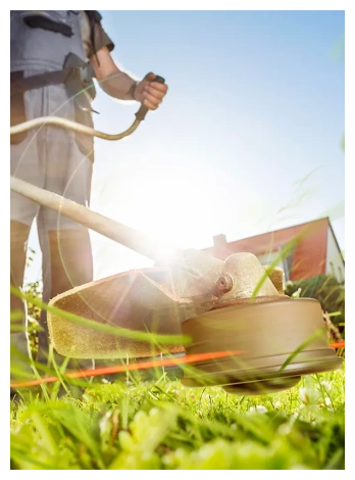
Next, the distance between the curved shaft at (70, 127) and the trimmer handle grip at (143, 107). (Unit: m) Round it.
Answer: 0.2
How far away does the trimmer handle grip at (143, 107) sit from the point where this was shot, in m? Round it.
Answer: 2.0
Tell me if the curved shaft at (70, 127) would slide into a 0.009 m opening without touching the sides.
Answer: no
